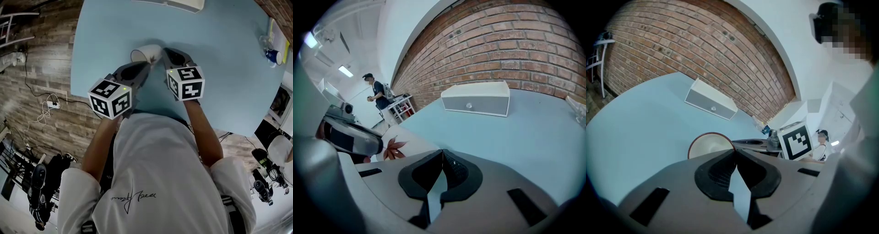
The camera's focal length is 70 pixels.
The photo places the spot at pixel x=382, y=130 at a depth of 2280mm.
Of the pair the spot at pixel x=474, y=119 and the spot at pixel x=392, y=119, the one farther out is the spot at pixel x=392, y=119.
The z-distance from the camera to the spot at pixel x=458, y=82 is 546mm.
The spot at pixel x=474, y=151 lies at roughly 129mm from the camera.
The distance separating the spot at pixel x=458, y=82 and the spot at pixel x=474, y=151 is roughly 559mm.
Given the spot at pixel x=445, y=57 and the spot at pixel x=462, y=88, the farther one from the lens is the spot at pixel x=445, y=57.
